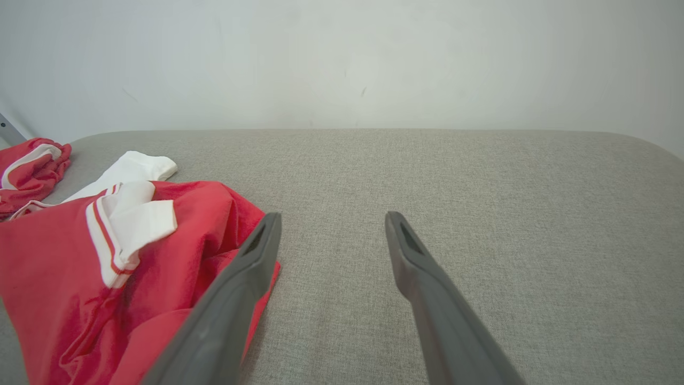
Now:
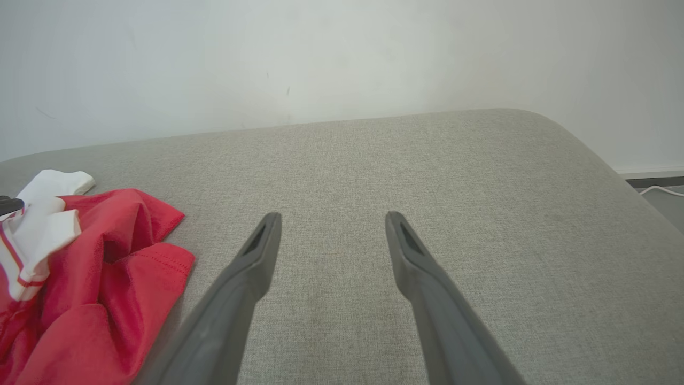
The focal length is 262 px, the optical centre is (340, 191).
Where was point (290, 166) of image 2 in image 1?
[374, 176]
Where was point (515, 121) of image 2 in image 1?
[631, 150]
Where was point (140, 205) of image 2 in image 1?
[232, 203]
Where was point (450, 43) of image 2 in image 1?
[553, 52]
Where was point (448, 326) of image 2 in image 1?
on the gripper
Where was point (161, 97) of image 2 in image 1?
[237, 88]
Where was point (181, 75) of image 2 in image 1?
[260, 68]
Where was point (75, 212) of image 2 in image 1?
[172, 202]
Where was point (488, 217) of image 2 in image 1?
[616, 268]
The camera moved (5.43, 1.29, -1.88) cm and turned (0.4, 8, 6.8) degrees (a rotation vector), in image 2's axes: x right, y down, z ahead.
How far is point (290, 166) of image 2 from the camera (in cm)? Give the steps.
Same point in image 1: (374, 176)
Lens distortion: small
Without the rotation = (374, 176) rotated by (-0.4, -8, -6.8) degrees = (335, 176)
Shift in x = 335 - 290 = 45 px
Pixels from centre = 335 - 340 = -5 px
Depth = (focal length * move right - pixels from centre * move ahead) / shift = (262 * 5.43 - (-5) * (-1.88)) / 45 = (1422.66 - 9.4) / 45 = 1413.26 / 45 = 31.4 cm
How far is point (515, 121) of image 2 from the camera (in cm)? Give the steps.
Same point in image 1: (631, 150)
Lens distortion: too large to triangulate
Estimated depth ~ 37.3 cm
